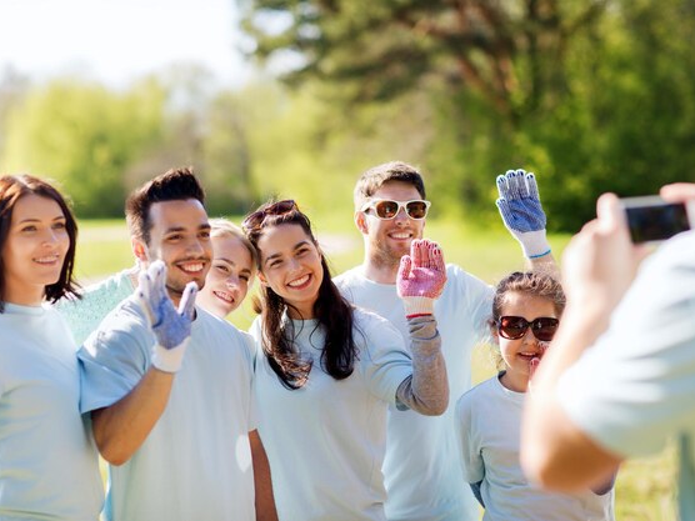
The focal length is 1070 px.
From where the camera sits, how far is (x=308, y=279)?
3826 millimetres

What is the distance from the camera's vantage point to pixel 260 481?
143 inches

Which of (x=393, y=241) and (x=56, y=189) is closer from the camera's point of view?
(x=56, y=189)

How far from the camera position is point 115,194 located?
2290 inches

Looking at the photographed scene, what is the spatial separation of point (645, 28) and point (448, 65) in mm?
5584

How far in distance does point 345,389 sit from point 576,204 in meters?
25.5

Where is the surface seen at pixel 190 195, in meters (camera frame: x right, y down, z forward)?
(-0.51, -0.21, 3.51)

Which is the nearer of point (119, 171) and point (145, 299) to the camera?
point (145, 299)

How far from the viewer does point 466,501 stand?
416 centimetres

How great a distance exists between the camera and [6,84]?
75.3 metres

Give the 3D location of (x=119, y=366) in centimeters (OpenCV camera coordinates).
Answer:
(-66, 31, 312)

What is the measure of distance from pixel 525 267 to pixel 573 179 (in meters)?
24.7

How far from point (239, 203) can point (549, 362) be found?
54.2 metres

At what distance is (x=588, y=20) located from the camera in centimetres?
2862

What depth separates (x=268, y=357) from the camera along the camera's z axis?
375 cm

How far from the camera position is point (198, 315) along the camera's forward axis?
341cm

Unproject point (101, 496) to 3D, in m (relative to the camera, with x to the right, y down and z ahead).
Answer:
(-0.74, 0.71, 3.22)

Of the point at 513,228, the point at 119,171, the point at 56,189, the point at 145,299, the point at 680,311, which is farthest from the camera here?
the point at 119,171

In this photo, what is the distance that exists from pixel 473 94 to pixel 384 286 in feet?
90.9

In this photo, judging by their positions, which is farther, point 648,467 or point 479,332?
point 648,467

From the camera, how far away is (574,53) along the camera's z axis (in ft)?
96.6

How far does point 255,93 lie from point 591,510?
54.6 m

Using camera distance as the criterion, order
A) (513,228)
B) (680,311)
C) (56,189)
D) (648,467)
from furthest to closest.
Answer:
1. (648,467)
2. (513,228)
3. (56,189)
4. (680,311)
